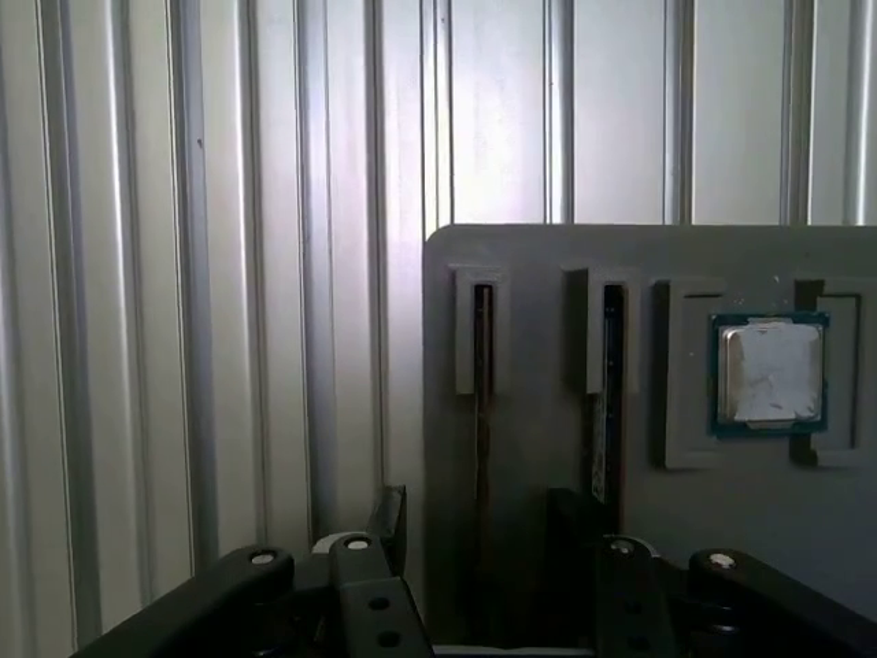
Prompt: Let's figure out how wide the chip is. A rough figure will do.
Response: 3 cm.

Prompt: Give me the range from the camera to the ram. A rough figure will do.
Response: 15 cm.

